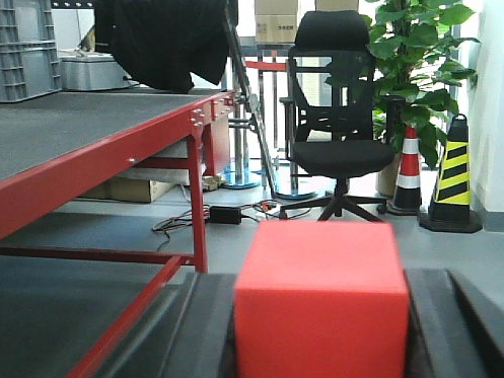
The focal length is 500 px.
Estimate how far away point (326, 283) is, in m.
0.090
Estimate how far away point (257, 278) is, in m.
0.092
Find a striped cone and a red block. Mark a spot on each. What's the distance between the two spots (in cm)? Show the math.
Striped cone: at (407, 202), depth ≈ 293.6 cm
Red block: at (320, 290), depth ≈ 8.9 cm
Gap across the image ≈ 56.8 cm
Depth gap = 293.6 - 8.9 = 284.7 cm
Straight-line distance = √(gap across the image² + depth gap²) = √(56.8² + 284.7²) = 290.3 cm
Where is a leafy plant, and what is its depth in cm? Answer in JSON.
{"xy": [413, 45], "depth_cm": 276.8}
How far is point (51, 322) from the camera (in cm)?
186.6
